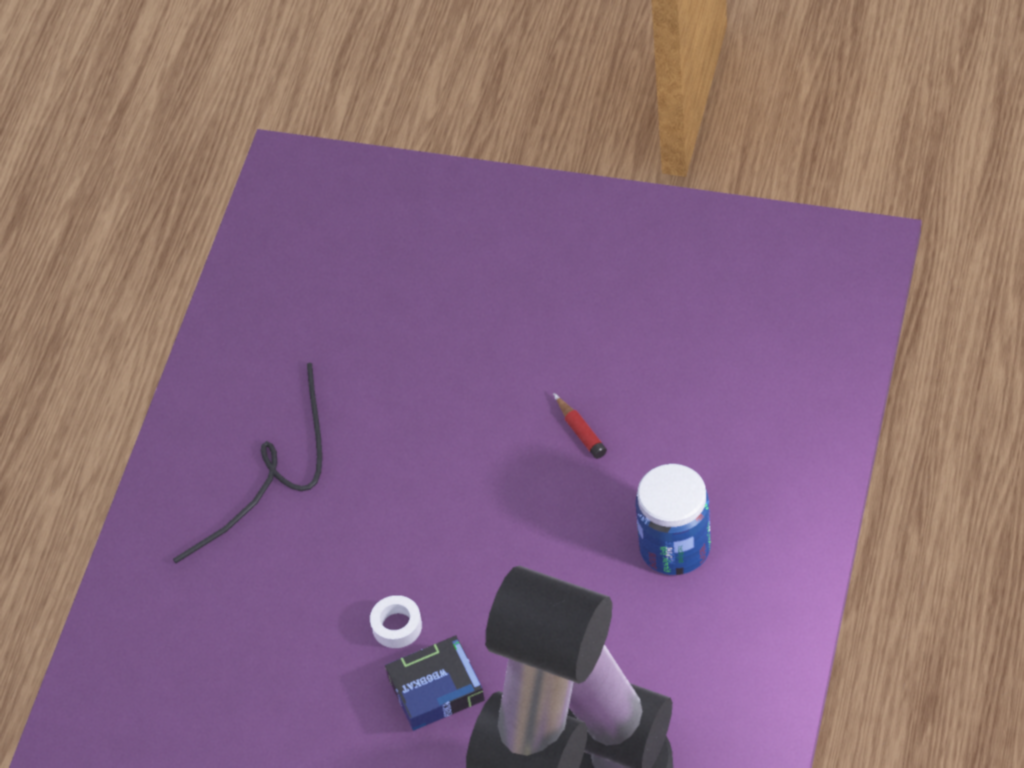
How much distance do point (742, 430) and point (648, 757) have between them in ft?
1.53

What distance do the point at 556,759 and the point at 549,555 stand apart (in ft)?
1.71

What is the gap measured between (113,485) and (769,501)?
1448 millimetres

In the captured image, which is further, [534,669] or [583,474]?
[583,474]

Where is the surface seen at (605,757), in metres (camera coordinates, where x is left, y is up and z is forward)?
(-0.090, -0.358, 2.580)

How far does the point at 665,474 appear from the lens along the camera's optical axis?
2750mm

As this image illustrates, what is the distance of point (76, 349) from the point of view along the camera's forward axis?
4.16 meters

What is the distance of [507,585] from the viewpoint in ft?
7.36

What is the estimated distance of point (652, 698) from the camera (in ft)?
8.43

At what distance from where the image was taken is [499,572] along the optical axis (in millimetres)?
2827

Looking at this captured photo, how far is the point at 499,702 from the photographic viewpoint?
2.37m

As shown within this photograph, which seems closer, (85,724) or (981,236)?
(85,724)

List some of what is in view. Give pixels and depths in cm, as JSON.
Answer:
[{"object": "marker", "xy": [582, 429], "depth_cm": 290.3}]

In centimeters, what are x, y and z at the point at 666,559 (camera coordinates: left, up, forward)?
(-15.9, -18.1, 277.7)

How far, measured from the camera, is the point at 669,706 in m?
2.59

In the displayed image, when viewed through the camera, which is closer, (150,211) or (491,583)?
(491,583)

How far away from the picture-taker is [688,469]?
9.028 feet

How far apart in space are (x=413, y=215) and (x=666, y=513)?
578mm
